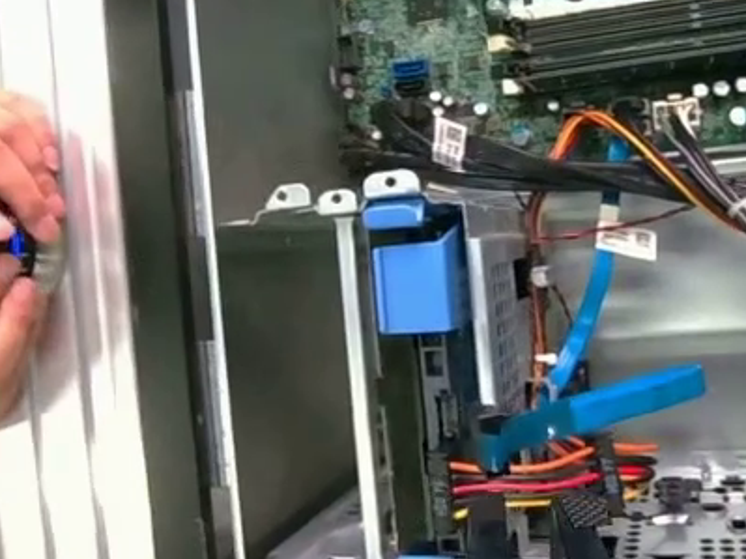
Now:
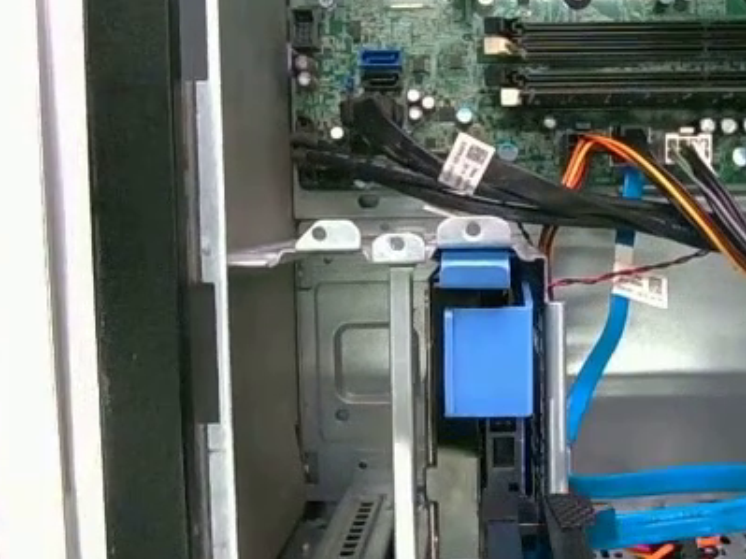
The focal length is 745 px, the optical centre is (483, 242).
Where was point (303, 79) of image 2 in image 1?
[348, 93]
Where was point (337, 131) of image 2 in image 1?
[377, 133]
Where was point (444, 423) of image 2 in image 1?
[386, 341]
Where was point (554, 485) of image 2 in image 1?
[482, 393]
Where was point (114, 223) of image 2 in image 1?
[134, 196]
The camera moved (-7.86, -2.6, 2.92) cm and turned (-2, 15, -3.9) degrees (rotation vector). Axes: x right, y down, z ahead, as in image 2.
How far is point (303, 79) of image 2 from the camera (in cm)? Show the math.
Match in image 1: (348, 93)
Lens distortion: small
With the camera's turn undone = (348, 93) rotated by (2, -15, 3.9) degrees = (142, 35)
Shift in x = 142 - 303 = -161 px
Pixels from centre = 142 - 483 = -341 px
Depth = (focal length * move right - pixels from centre * move ahead) / shift = (745 * (-7.86) - (-341) * 2.92) / (-161) = (-5855.7 - (-995.72)) / (-161) = -4859.98 / (-161) = 30.2 cm
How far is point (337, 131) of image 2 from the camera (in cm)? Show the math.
Match in image 1: (377, 133)
Lens distortion: small
With the camera's turn undone = (377, 133) rotated by (2, -15, 3.9) degrees = (174, 82)
Shift in x = 174 - 337 = -163 px
Pixels from centre = 174 - 483 = -309 px
Depth = (focal length * move right - pixels from centre * move ahead) / shift = (745 * (-7.86) - (-309) * 2.92) / (-163) = (-5855.7 - (-902.28)) / (-163) = -4953.42 / (-163) = 30.4 cm
